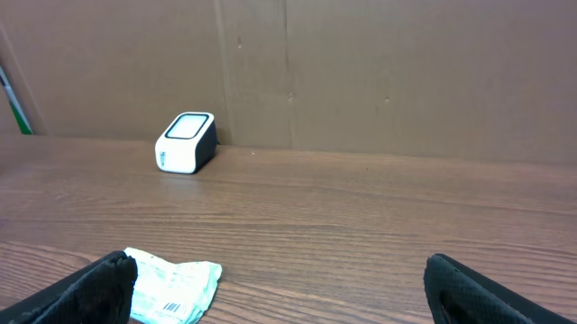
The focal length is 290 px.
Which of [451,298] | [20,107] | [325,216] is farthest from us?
[20,107]

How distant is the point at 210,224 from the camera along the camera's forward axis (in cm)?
42.0

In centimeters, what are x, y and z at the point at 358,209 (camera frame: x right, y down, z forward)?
(10.9, 7.3, 43.8)

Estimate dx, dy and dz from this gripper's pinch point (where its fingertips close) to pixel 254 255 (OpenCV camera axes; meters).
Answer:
(-0.038, 0.082, 0.266)

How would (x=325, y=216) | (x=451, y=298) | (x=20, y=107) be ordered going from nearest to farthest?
1. (x=451, y=298)
2. (x=325, y=216)
3. (x=20, y=107)

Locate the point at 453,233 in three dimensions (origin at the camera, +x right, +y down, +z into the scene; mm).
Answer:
(219, 95, 379)

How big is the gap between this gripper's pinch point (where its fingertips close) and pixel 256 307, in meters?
0.231

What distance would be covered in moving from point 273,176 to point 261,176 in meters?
0.022

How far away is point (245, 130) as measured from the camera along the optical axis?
0.675m

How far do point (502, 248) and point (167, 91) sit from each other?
0.695m

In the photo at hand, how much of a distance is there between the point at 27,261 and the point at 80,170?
0.282m

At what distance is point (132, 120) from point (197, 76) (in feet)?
0.791

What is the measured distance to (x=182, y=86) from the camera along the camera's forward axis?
67.3cm

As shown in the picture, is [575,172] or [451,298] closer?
[451,298]

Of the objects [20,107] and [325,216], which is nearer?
[325,216]

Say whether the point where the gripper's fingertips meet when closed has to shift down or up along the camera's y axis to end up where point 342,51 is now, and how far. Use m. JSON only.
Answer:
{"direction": "up", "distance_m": 0.241}

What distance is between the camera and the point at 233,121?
0.674 meters

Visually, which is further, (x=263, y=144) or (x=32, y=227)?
(x=263, y=144)

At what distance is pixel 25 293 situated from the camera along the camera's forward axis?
0.322m

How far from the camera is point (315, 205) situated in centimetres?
45.4

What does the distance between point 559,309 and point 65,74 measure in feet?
3.380

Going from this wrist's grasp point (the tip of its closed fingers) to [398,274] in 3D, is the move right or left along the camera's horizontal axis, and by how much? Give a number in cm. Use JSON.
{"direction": "right", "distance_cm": 12.5}

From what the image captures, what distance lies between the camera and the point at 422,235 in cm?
38.0

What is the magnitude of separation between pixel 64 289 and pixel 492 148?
2.162 ft

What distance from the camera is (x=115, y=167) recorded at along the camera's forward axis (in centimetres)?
61.4

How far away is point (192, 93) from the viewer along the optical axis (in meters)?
0.673

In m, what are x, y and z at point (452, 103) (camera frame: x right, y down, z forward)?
(0.307, -0.105, 0.537)
